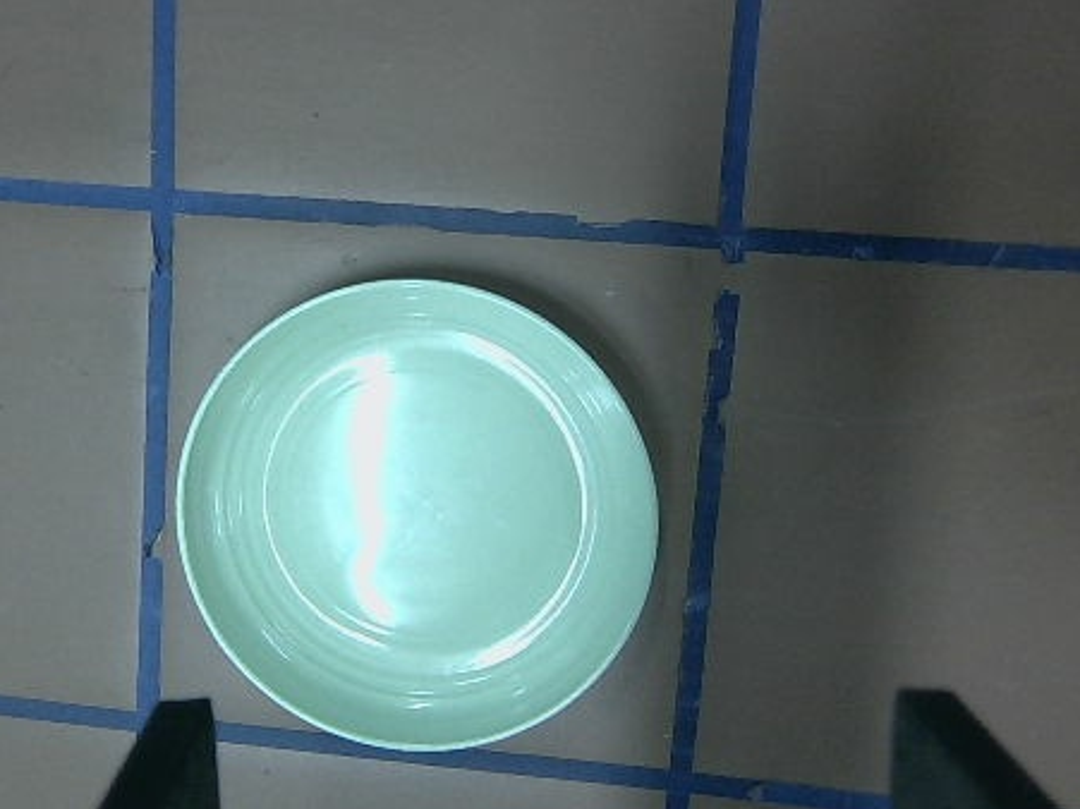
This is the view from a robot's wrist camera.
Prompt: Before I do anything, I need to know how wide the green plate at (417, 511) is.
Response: ~8.2 inches

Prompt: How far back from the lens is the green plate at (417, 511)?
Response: ~19.1 inches

